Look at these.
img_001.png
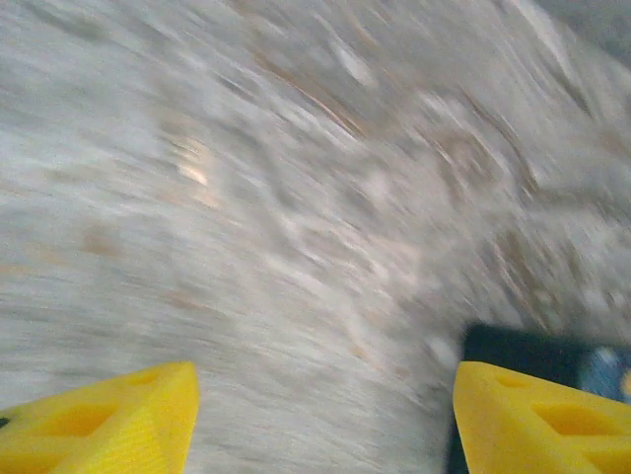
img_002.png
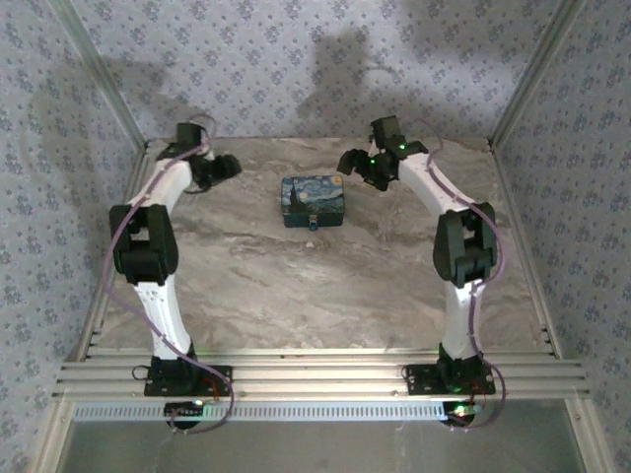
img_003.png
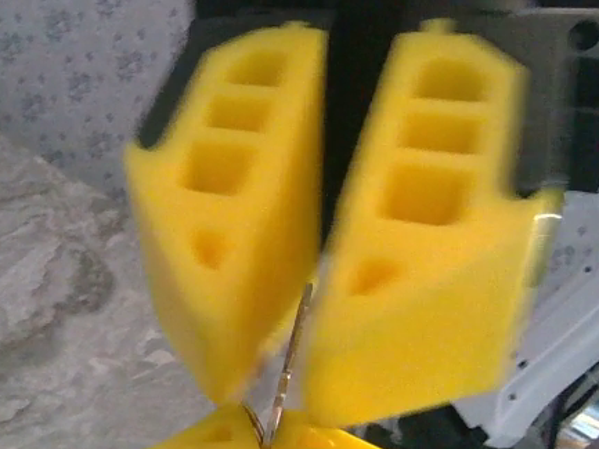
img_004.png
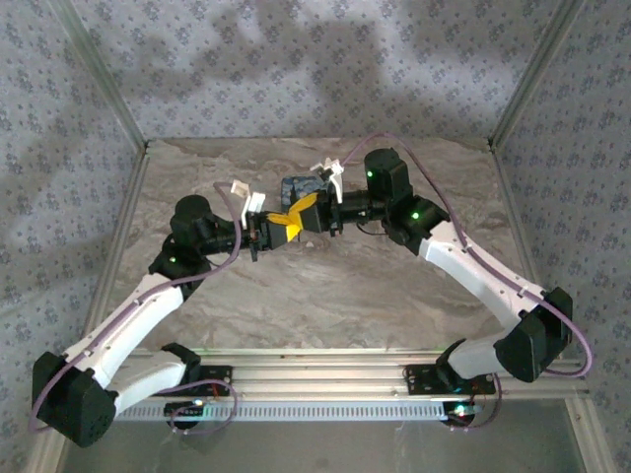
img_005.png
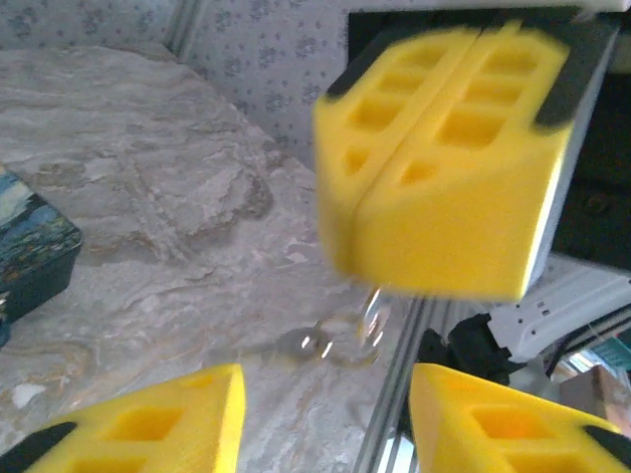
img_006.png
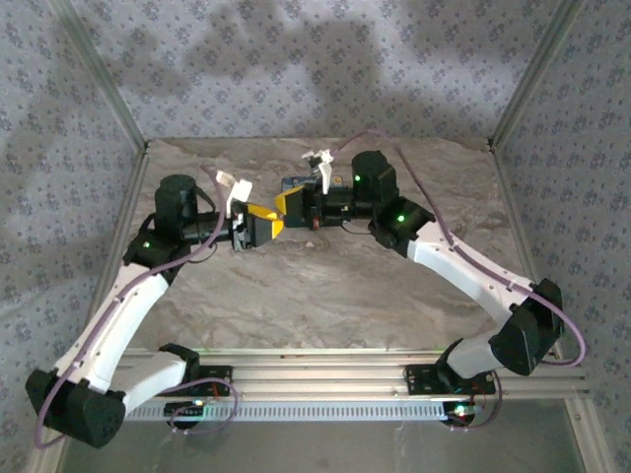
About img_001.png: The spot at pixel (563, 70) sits 0.295 metres from the camera.
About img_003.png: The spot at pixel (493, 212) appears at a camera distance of 0.069 metres.
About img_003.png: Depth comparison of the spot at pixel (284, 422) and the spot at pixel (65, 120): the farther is the spot at pixel (65, 120).
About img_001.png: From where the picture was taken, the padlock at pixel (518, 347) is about 0.213 metres away.
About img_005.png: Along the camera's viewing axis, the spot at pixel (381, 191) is 0.052 metres out.
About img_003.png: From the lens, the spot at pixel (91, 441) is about 0.425 metres away.
